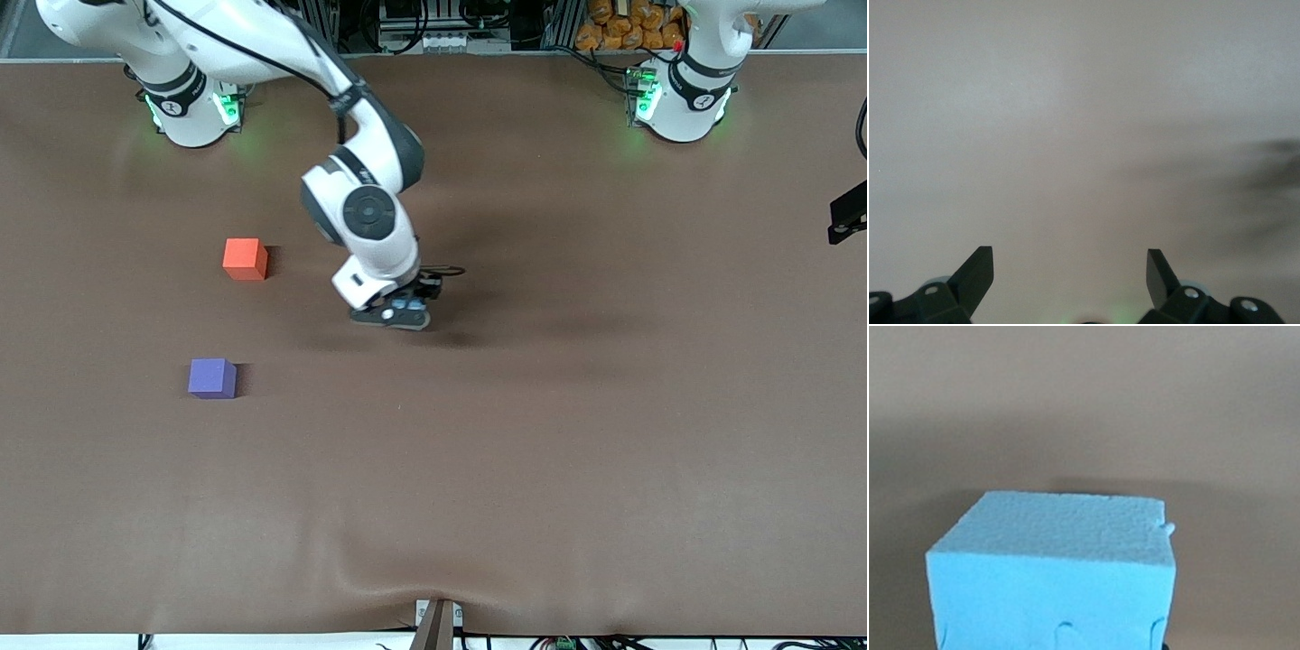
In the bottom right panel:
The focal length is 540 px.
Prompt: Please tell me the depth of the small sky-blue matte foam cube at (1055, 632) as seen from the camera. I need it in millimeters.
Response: 127 mm

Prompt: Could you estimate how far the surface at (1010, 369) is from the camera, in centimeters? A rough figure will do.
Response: 21 cm

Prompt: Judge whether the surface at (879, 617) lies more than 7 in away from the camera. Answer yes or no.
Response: yes

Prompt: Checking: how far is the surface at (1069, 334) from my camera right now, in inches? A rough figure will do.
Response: 8 in

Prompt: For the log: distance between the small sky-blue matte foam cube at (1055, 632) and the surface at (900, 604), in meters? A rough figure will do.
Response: 0.14 m

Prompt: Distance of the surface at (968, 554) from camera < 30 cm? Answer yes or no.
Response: yes

